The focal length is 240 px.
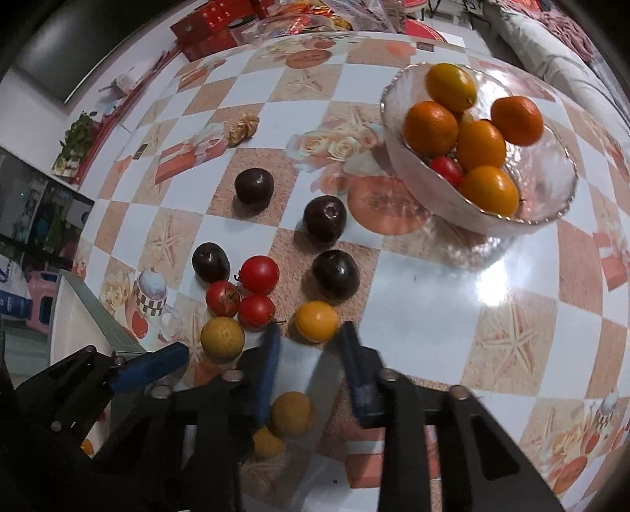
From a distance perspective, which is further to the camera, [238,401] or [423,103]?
[423,103]

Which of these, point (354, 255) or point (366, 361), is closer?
point (366, 361)

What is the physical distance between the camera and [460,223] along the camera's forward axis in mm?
107

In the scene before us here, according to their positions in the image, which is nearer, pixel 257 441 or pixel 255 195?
pixel 257 441

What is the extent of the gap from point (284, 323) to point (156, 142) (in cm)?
28.2

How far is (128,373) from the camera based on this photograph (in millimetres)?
100

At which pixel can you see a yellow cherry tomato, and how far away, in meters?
(316,321), 0.117 meters

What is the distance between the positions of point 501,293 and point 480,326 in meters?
0.025

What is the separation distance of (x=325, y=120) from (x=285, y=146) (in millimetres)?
40

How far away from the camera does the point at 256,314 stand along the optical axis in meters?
0.128

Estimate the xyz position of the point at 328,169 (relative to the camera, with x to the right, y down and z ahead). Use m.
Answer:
(0.014, -0.069, 0.157)

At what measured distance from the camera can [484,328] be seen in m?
0.109

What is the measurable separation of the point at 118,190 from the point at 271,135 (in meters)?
0.225

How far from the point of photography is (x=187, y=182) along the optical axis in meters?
0.192

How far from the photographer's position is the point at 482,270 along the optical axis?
116 mm

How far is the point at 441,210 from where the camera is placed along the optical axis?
0.107 metres

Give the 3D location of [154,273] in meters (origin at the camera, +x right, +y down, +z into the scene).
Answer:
(-0.132, 0.003, 0.177)

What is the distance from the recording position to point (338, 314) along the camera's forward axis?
0.133m
